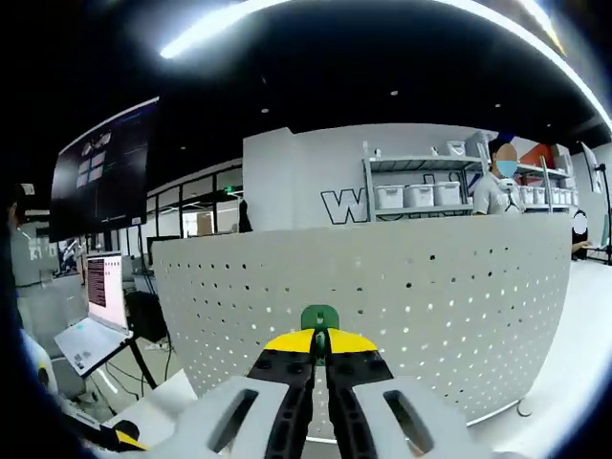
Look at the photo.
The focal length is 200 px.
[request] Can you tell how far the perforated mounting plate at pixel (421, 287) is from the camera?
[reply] It's 18.1cm away.
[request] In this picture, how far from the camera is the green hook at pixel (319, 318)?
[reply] Its depth is about 12.1cm.
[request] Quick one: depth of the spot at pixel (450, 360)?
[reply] Somewhere near 17.3cm.
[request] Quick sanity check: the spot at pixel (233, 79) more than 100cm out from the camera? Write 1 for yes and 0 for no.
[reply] 1
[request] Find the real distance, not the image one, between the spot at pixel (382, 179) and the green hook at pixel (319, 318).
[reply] Estimated: 272.4cm.
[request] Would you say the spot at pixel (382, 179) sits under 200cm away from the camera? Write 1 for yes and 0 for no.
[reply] 0
